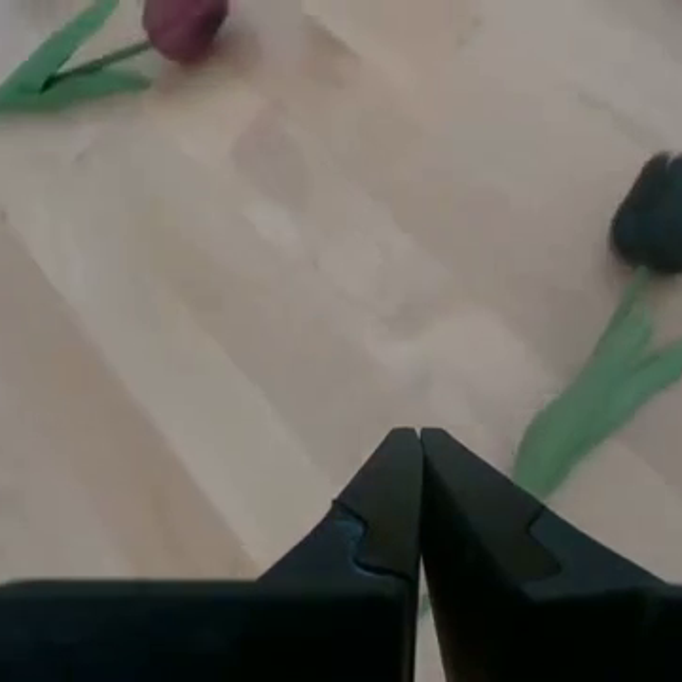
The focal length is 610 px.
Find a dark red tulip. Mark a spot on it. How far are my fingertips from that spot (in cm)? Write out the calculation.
Where the fingertips would meet: at (424, 449), depth ~ 10.9 cm
Dark red tulip: at (179, 29), depth ~ 29.4 cm
Ahead = object depth - fingertip depth = 29.4 - 10.9 = 18.5 cm
Right of the fingertips ~ -10.0 cm
Down from the fingertips ~ -17.1 cm
Total distance = sqrt(ahead**2 + right**2 + down**2) = sqrt(18.5**2 + (-10.0)**2 + (-17.1)**2) = 27.1 cm
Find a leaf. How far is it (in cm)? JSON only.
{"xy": [44, 63], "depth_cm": 31.6}
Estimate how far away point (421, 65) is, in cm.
28.3
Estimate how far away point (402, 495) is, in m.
0.077
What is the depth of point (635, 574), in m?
0.060
